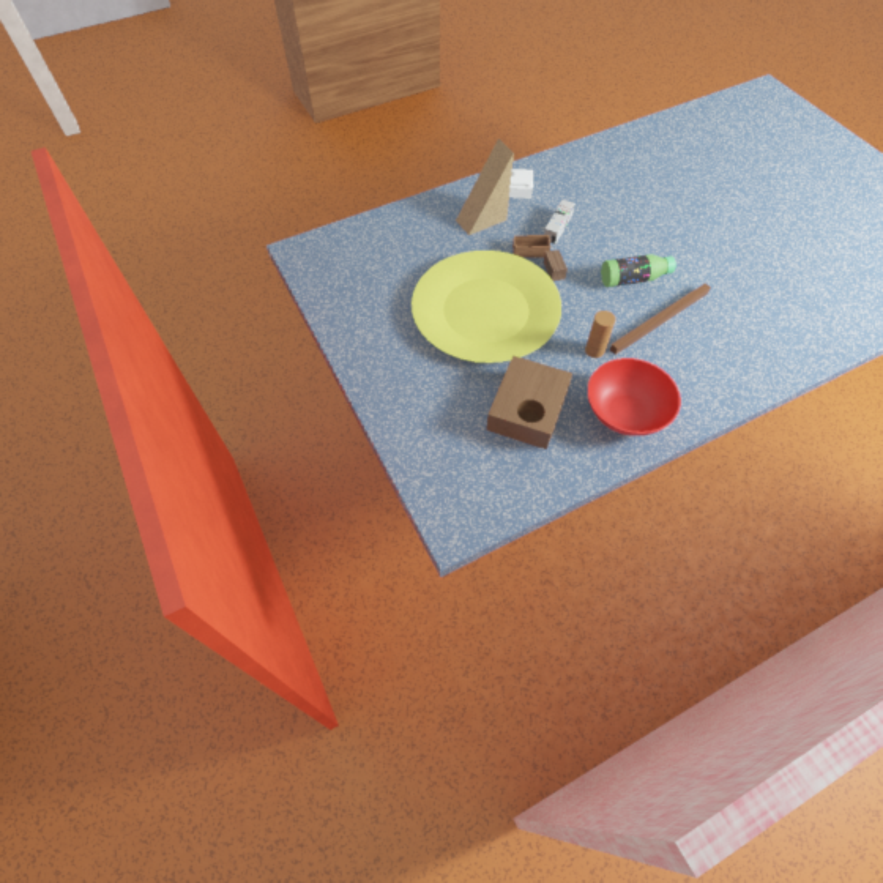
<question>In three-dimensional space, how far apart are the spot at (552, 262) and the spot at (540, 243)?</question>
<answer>3.0 inches</answer>
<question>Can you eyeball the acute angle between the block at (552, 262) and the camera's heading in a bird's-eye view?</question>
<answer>11°</answer>
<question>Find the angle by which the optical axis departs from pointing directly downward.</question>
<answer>31°</answer>
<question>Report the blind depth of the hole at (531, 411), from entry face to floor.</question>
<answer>1.5 inches</answer>
